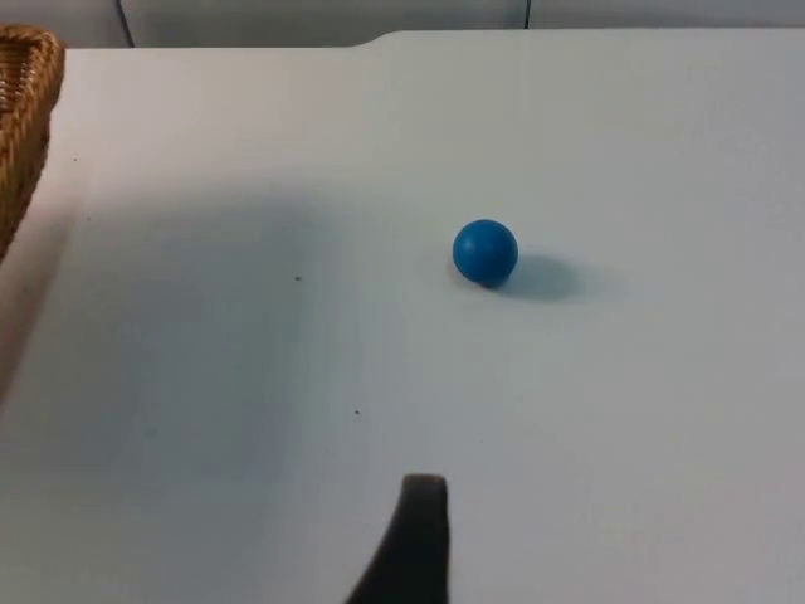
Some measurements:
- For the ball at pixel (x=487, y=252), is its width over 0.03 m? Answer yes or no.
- yes
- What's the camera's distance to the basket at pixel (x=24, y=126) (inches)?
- 17.4 in
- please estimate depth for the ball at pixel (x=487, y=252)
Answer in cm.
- 50.0 cm
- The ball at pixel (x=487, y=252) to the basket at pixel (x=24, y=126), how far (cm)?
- 28.5 cm
